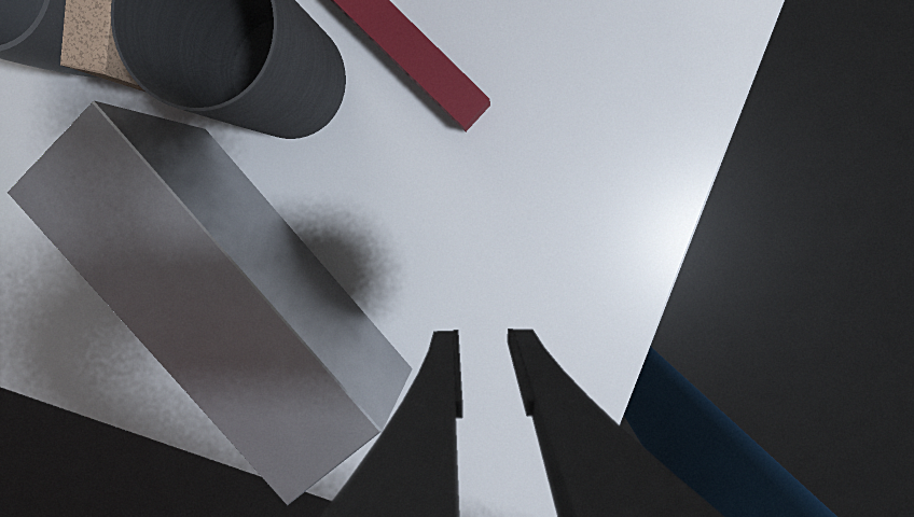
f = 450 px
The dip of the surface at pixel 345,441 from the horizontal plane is 0°.
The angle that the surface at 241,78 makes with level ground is 0°.
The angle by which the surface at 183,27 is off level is 90°.
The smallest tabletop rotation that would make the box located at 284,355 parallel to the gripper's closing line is 51°.
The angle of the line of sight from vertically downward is 9°.
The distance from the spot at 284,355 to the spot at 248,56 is 7 inches.
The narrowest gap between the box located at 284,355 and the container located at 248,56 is 1 inch.
